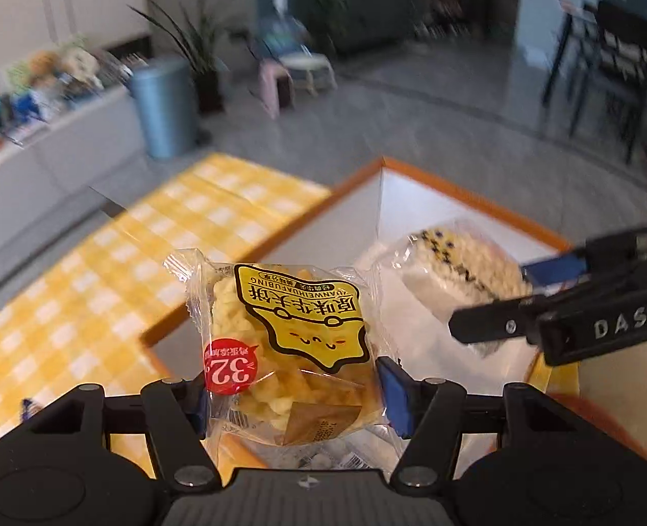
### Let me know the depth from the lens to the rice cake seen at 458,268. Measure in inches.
6.8 in

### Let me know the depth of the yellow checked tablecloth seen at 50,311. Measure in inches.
13.9 in

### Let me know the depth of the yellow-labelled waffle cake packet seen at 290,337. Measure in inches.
4.9 in

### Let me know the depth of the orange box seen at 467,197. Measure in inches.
12.9 in

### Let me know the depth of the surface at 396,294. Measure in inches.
14.0 in

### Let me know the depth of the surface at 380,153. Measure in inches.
57.4 in

